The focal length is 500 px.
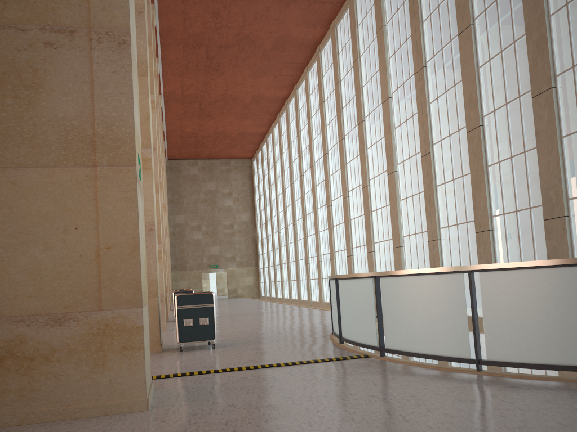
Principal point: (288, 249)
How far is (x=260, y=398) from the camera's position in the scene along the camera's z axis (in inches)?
289

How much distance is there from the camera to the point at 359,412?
6.25 metres

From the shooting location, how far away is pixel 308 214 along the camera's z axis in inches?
1513

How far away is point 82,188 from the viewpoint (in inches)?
281

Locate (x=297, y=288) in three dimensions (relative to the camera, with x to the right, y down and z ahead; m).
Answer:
(0.79, 3.43, 42.48)

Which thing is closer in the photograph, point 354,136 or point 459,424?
point 459,424

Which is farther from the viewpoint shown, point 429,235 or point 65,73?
point 429,235

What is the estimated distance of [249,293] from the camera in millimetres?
61625

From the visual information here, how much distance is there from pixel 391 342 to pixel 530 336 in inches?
115

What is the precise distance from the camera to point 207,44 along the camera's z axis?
3230 centimetres

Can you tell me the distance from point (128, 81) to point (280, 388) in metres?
5.24

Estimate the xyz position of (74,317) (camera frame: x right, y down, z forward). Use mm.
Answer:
(-2986, 961, 6945)

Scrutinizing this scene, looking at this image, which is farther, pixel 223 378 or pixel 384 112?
pixel 384 112

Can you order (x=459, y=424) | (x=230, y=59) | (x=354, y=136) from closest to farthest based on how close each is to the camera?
(x=459, y=424) < (x=354, y=136) < (x=230, y=59)

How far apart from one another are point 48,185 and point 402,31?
1925cm

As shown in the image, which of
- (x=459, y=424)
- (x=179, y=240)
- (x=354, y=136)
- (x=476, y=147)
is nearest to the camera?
(x=459, y=424)

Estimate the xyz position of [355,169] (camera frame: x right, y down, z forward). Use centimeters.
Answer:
(382, -449, 2827)

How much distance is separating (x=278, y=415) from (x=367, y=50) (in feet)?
77.3

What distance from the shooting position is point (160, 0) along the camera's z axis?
27060 mm

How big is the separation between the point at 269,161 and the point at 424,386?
46477 millimetres

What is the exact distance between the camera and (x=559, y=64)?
524 inches

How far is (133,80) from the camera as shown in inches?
295

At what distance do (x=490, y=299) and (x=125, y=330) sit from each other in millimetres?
5673
